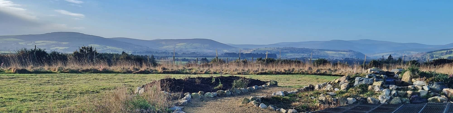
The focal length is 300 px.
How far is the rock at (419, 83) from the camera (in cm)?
741.0
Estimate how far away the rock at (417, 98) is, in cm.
630.9
